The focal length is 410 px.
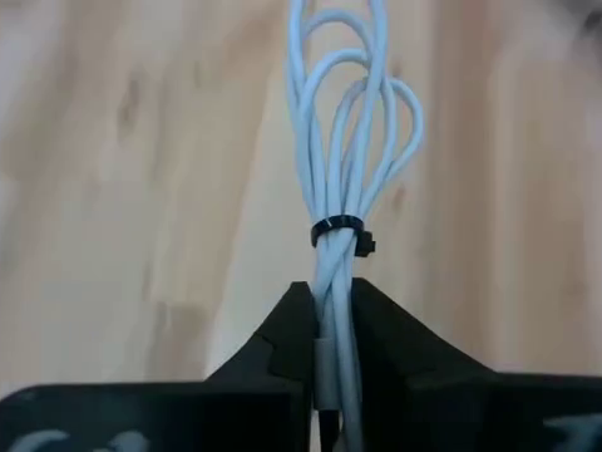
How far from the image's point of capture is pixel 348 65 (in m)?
0.243

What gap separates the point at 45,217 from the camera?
21.7cm

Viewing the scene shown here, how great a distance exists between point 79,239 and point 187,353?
0.086 meters

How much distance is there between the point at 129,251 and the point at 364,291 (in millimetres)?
152

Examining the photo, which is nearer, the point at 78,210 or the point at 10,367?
the point at 10,367

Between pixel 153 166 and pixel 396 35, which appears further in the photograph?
pixel 396 35

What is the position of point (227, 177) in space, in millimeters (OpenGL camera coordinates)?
(-40, 26, -221)

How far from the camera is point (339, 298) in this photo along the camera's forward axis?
9.3 centimetres

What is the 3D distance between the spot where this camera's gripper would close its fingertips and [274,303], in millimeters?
90

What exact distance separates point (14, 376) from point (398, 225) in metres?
0.202

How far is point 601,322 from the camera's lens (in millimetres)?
187

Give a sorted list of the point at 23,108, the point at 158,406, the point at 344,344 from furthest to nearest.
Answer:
the point at 23,108 → the point at 344,344 → the point at 158,406

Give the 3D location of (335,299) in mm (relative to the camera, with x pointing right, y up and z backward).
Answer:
(8, -17, -93)

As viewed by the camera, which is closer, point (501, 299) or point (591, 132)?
point (501, 299)

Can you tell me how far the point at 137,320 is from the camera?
19.5 centimetres

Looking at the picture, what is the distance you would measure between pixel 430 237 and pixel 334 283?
0.122 m

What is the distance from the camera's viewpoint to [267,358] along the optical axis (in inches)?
2.55

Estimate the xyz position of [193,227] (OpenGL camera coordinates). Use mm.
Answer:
(-56, -1, -211)

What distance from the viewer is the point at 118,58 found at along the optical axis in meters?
0.254

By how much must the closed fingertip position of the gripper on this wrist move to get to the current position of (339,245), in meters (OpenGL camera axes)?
(0.003, 0.015, 0.010)

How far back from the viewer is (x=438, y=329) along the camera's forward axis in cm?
18.9

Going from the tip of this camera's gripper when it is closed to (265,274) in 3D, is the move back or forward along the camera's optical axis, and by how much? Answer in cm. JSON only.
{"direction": "forward", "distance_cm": 9.1}

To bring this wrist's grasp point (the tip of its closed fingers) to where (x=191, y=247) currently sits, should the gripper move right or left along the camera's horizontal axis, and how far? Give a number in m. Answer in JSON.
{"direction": "left", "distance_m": 0.063}

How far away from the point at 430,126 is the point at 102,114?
19.2cm

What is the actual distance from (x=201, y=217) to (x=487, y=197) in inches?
5.84

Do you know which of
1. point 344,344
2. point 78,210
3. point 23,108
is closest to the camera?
point 344,344

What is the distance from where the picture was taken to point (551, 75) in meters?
0.235
